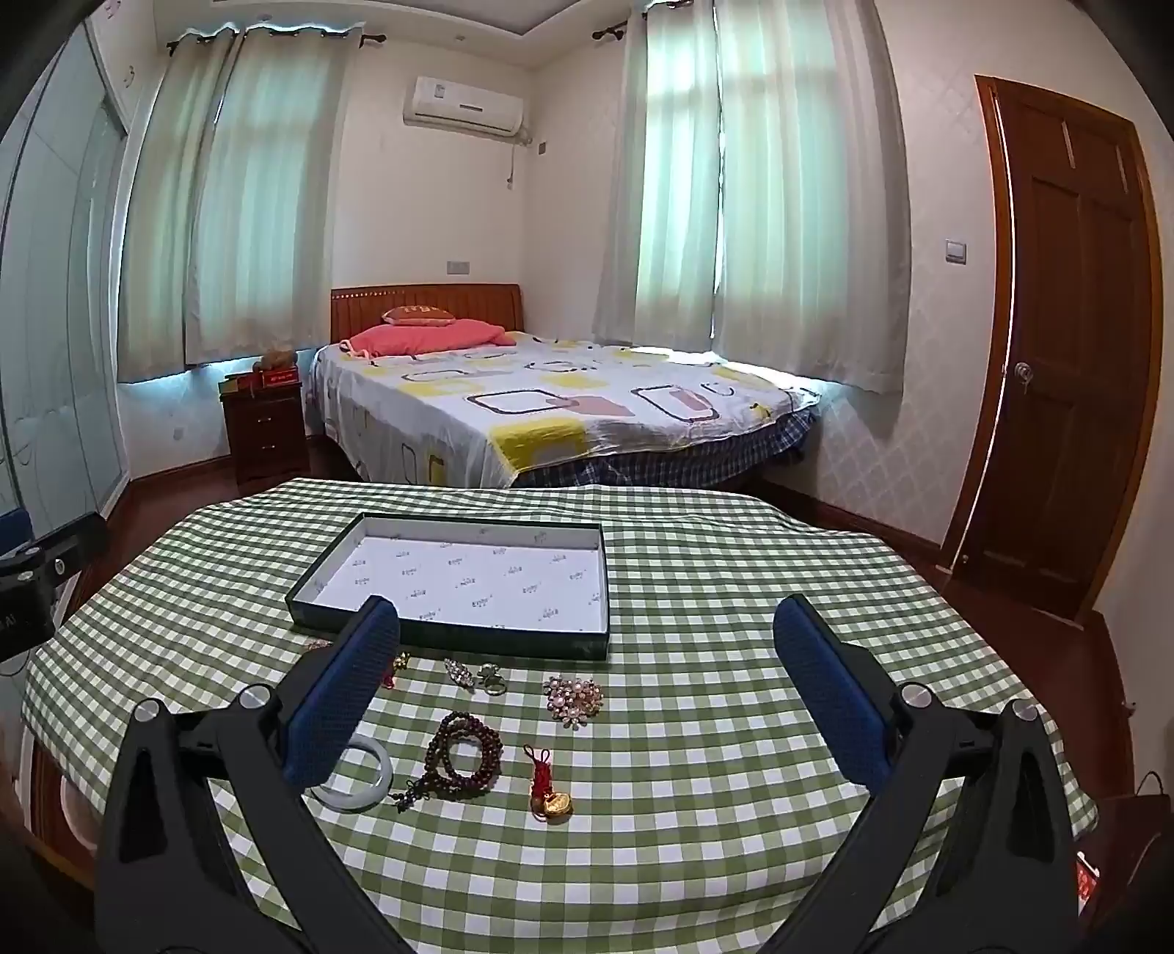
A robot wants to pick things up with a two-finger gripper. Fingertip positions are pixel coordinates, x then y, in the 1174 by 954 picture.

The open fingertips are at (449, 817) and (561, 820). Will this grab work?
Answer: No

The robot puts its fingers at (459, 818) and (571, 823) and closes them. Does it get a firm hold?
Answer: No

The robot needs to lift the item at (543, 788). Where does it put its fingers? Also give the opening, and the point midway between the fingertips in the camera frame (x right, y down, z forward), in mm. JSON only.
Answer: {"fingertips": [[513, 790], [583, 786]], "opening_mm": 49, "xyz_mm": [-27, 220, 260]}

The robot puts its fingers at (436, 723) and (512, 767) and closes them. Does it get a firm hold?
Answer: Yes

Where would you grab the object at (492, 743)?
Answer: [[450, 710], [480, 798]]

